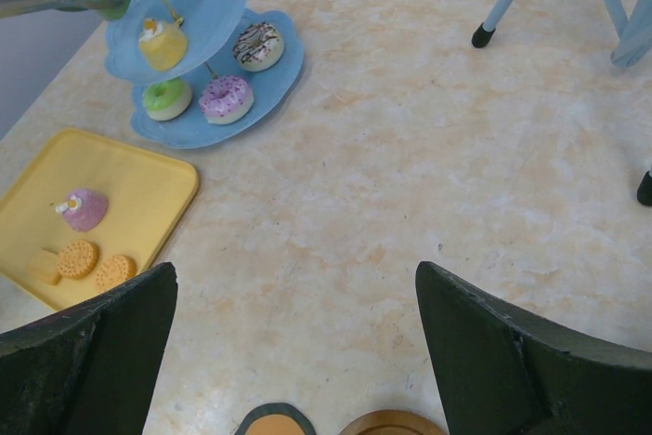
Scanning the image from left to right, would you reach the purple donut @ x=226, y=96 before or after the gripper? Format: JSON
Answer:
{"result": "before"}
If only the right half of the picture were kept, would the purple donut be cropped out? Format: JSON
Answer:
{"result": "yes"}
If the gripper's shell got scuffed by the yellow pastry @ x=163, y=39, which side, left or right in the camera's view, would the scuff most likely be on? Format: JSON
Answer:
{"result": "left"}
